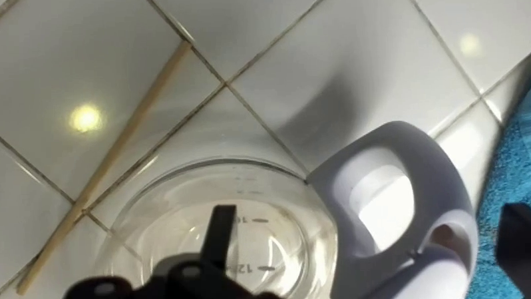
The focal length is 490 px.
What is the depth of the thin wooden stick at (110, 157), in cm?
29.1
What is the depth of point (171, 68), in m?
0.27
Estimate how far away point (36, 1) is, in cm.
25.2
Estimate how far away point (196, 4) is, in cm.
26.4
